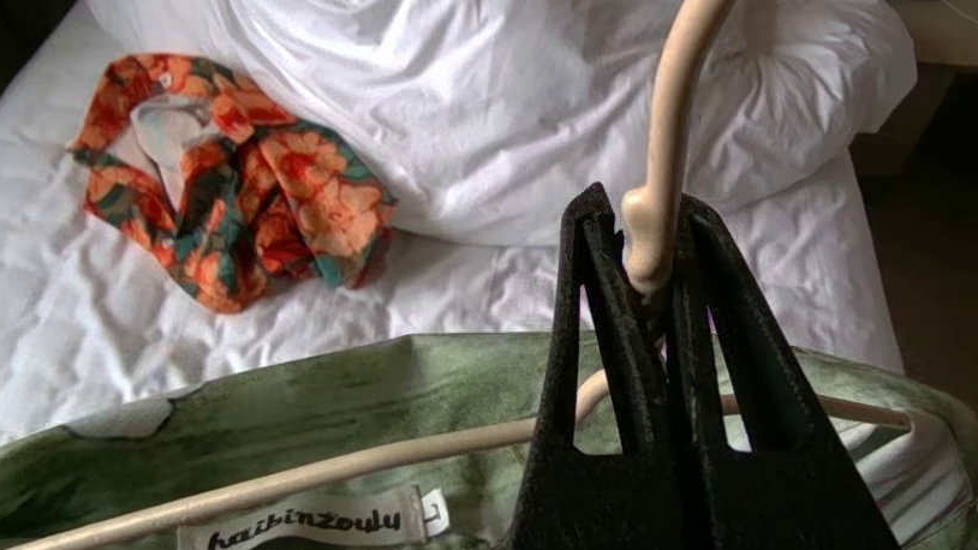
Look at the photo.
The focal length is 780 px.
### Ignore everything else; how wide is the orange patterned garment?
8.9 inches

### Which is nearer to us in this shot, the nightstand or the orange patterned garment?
the orange patterned garment

